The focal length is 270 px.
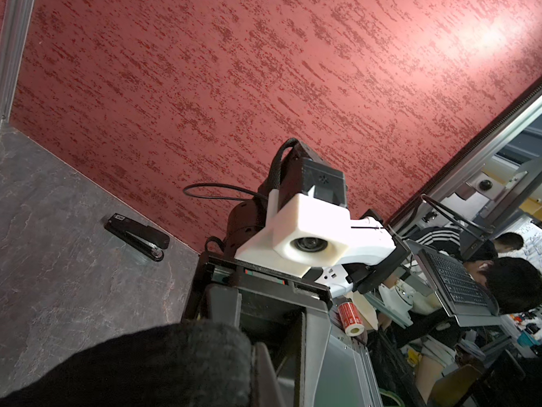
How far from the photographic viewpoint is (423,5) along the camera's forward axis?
1.862 ft

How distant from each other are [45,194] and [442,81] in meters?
0.898

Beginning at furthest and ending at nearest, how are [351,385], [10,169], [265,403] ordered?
[351,385] → [10,169] → [265,403]

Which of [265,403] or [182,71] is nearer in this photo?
[265,403]

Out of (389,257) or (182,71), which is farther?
(182,71)

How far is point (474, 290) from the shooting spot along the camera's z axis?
2.648 ft

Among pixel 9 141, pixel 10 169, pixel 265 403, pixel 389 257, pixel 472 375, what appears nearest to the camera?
pixel 265 403

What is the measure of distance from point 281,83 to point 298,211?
0.561m

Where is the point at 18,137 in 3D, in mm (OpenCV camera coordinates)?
(-627, -154, 622)

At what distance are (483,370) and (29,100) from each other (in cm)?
330.9

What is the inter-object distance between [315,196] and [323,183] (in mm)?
10

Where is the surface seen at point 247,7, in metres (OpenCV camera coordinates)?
(-0.051, -0.386, 0.573)

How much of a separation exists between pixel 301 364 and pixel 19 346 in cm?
46.0

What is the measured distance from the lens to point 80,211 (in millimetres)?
602

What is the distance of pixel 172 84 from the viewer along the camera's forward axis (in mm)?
638

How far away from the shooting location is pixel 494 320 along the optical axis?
0.796m

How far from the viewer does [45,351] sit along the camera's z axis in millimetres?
391

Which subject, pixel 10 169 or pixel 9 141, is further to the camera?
pixel 9 141

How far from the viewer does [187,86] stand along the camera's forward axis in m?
0.639

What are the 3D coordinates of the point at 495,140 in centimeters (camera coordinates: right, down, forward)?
(48.2, -12.9, 64.5)

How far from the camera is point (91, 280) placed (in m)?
0.511

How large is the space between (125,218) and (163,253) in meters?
0.122

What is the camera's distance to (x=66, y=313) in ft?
1.461
